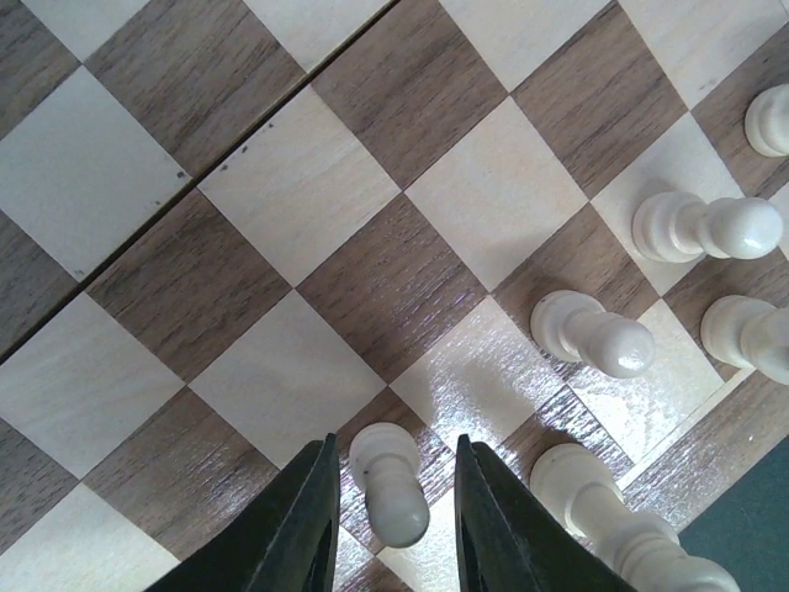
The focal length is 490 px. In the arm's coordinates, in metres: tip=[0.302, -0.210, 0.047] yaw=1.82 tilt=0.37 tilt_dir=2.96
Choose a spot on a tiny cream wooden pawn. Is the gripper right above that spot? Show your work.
Tiny cream wooden pawn: at (385, 453)
Going straight down, the gripper lands at: (399, 465)
Offset right in the image ≈ -0.001 m
Offset up in the image ≈ -0.002 m
Image right, in the arm's axes = (cos(yaw), sin(yaw)) = (cos(1.82), sin(1.82)) = (-0.247, 0.969)
Image up, in the arm's axes = (-sin(yaw), cos(yaw)) = (-0.969, -0.247)
Move = offset right × image right + offset up × image up = -0.001 × (-0.247, 0.969) + (-0.002) × (-0.969, -0.247) = (0.002, 0.000) m
Target = tip + move = (0.302, -0.210) + (0.002, 0.000) = (0.304, -0.210) m
Length of the move = √(0.002² + 0.000²) = 0.002 m
Lined up (within 0.02 m)? 0.002 < 0.02, so yes
